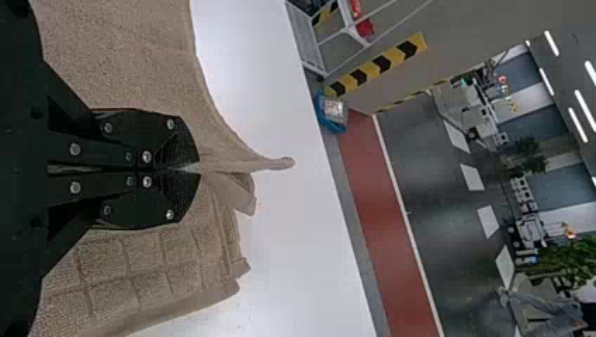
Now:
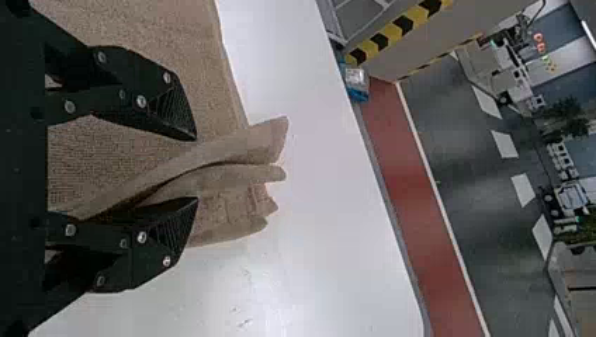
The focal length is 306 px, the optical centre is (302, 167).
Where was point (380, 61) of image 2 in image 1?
[358, 95]
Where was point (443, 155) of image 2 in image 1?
[414, 186]
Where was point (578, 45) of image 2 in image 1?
[536, 89]
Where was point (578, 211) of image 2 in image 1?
[537, 243]
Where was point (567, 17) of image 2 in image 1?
[527, 64]
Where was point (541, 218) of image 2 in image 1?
[504, 249]
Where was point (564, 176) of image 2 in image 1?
[525, 209]
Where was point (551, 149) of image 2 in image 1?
[514, 183]
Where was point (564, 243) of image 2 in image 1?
[524, 274]
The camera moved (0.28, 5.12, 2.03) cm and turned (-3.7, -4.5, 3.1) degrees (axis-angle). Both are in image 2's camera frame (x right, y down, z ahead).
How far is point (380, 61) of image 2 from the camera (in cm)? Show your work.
Same point in image 1: (358, 95)
Lens distortion: small
Without the rotation = (358, 95) rotated by (3.7, 4.5, -3.1) degrees = (380, 69)
Shift in y = 69 − 61 = 8 px, too small to triangulate
Estimated depth ≈ 235.1 cm
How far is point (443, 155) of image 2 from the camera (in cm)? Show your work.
Same point in image 1: (414, 186)
Lens distortion: small
Without the rotation = (414, 186) rotated by (3.7, 4.5, -3.1) degrees = (442, 160)
Shift in y = 160 − 155 = 5 px, too small to triangulate
Estimated depth ≈ 339.0 cm
